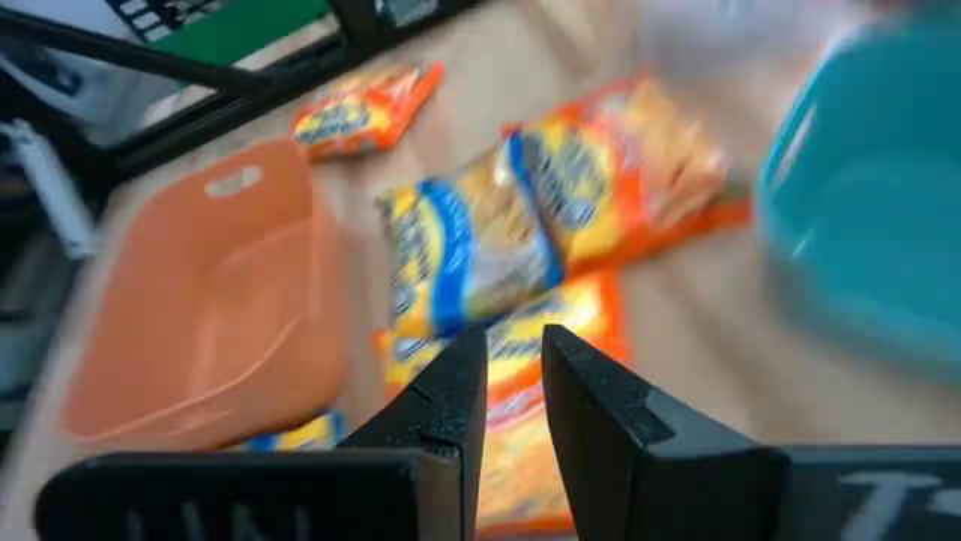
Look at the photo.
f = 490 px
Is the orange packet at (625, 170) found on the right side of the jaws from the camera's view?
Yes.
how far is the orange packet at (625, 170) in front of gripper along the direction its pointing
194 mm.
